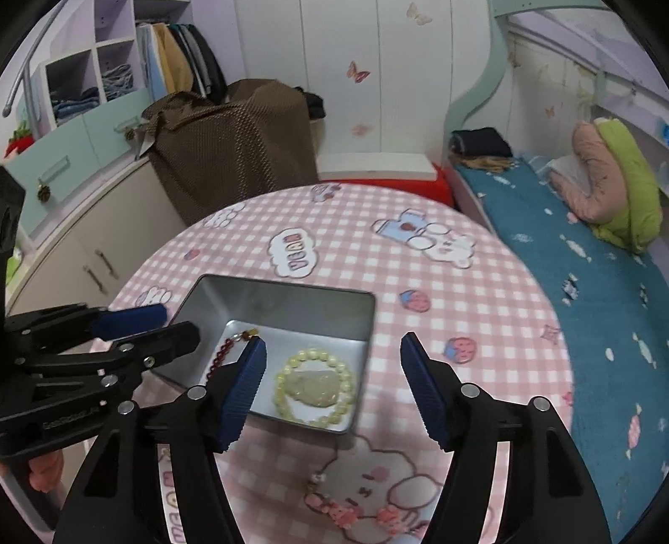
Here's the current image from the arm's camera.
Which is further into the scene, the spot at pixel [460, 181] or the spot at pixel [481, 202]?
spot at pixel [460, 181]
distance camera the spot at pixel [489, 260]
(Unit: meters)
0.278
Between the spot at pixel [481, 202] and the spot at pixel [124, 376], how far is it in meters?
1.154
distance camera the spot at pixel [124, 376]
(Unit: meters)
0.073
